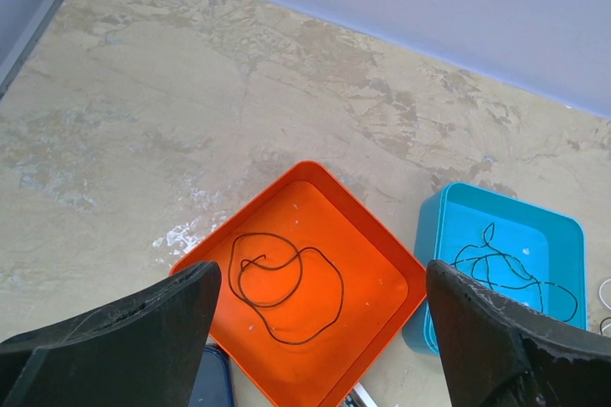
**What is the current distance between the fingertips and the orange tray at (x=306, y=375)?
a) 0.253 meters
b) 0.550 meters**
a)

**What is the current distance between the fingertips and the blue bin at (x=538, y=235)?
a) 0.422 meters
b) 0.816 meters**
a)

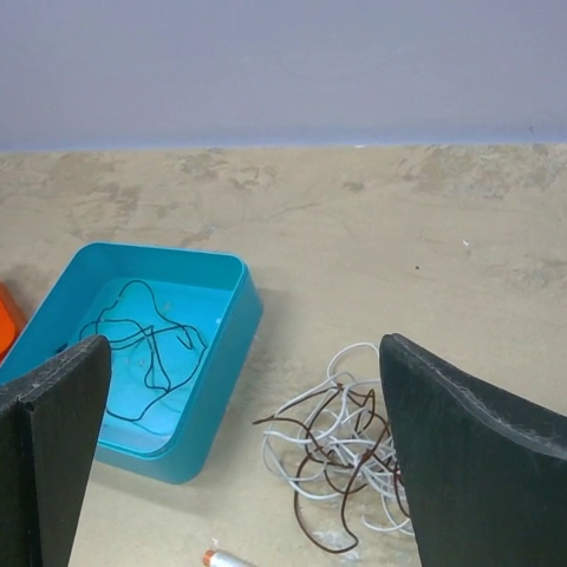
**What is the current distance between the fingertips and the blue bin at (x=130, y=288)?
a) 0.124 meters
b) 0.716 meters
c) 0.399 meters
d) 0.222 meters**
c)

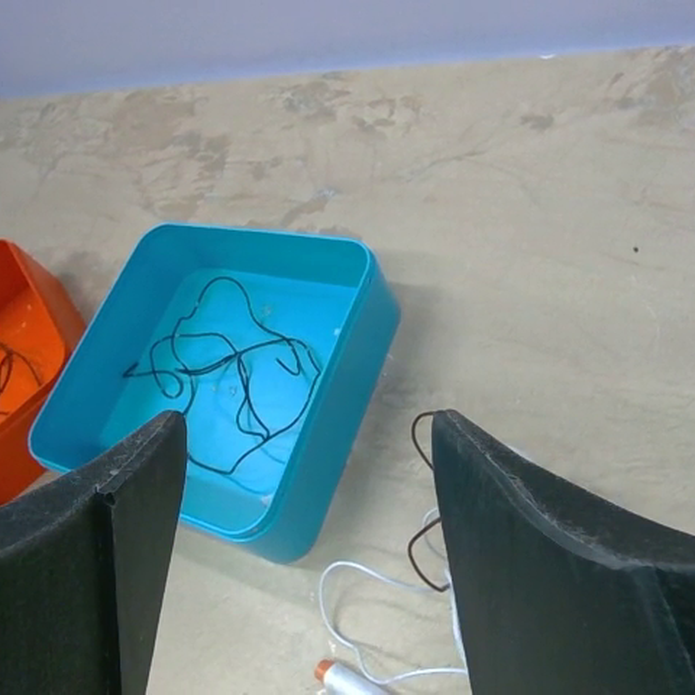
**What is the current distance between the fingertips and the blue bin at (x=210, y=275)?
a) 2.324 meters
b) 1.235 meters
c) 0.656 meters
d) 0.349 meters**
d)

